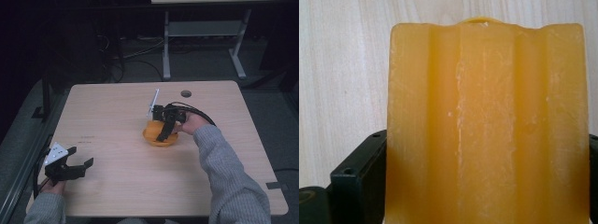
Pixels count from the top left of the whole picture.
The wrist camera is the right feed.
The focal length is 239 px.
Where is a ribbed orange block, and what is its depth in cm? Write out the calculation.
Position in the image: (486, 142)
Edge pixels: (387, 137), (587, 137)
Size in pixels = 587 − 387 = 200 px
Physical size ≈ 6.5 cm
Distance from the camera = focal length × physical size ÷ size in pixels = 239 × 6.5 ÷ 200 = 7.8 cm
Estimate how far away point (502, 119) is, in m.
0.08
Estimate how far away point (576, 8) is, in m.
0.17
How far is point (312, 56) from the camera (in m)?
0.17
